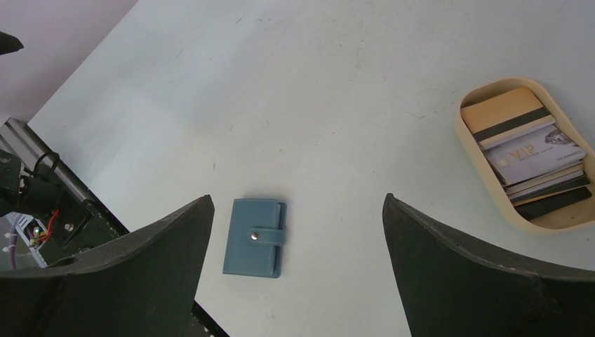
how far is the hand from the blue wallet at (x=257, y=235) at the finger tips
Measure in centimeters.
27.2 cm
Give me the fingertip distance to the tan oval tray at (x=573, y=217). Measure in centimeters.
35.8 cm
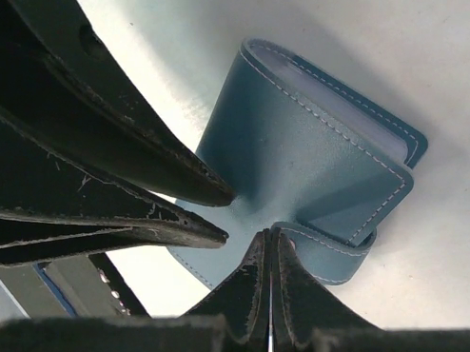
how far is the hand from the blue wallet at (x=315, y=155) at the finger tips
Measure in centimeters.
3.5 cm
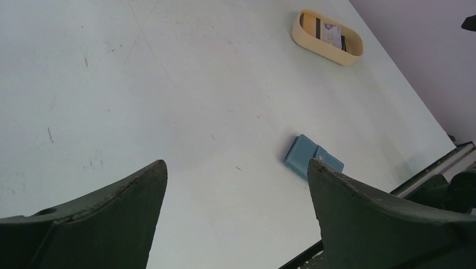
how far is the hand from the blue wallet at (x=305, y=151) at the finger tips
Measure in centimeters.
32.4 cm
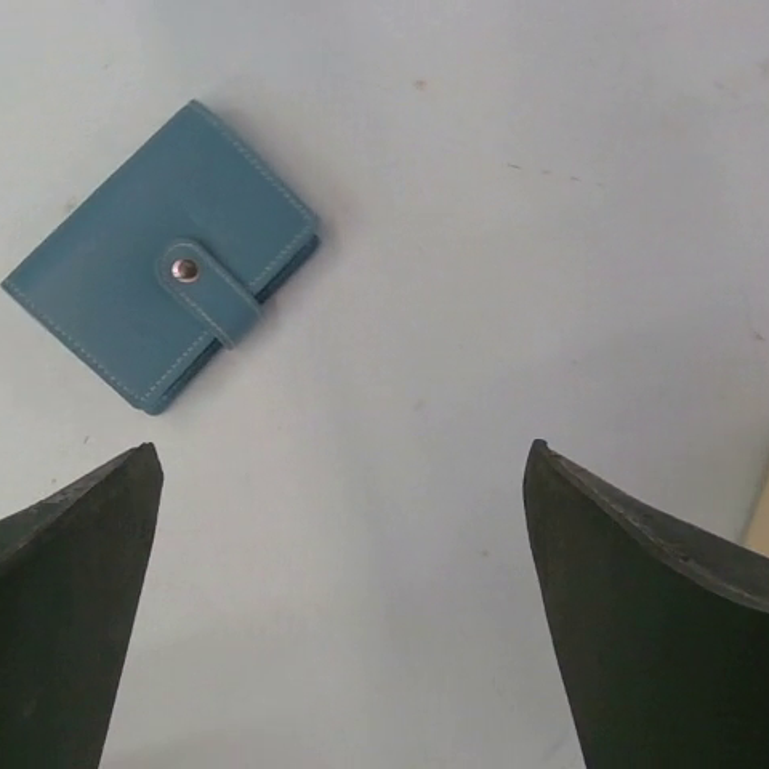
how far is the hand from the blue wallet at (x=144, y=284) at the finger tips
Measure in centimeters.
14.7 cm
